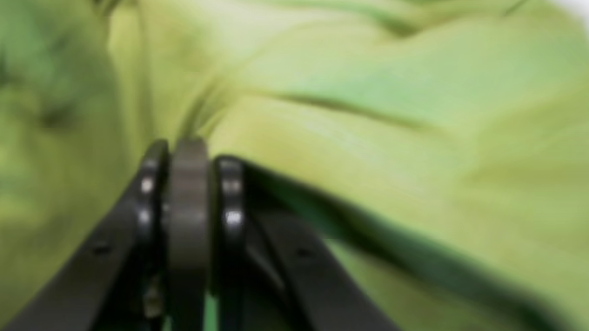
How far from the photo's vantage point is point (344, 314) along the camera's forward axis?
7.0cm

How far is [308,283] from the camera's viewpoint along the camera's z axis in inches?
3.02

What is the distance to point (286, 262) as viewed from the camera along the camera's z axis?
0.266 feet

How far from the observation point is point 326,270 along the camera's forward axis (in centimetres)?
8.1

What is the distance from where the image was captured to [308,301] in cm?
7.2

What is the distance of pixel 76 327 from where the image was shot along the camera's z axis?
60 mm

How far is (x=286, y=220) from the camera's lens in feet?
0.312

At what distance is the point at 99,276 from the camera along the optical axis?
0.071m

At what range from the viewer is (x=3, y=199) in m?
0.156
